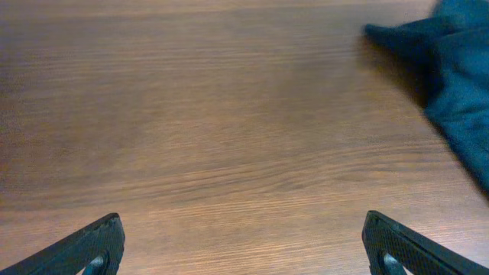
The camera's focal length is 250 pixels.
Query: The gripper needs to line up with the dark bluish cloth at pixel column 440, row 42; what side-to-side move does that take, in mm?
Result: Right by 269 mm.
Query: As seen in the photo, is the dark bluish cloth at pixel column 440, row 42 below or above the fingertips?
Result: Above.
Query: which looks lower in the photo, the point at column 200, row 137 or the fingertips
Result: The fingertips.
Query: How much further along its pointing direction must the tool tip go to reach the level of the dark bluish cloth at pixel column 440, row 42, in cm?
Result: 29.2 cm.
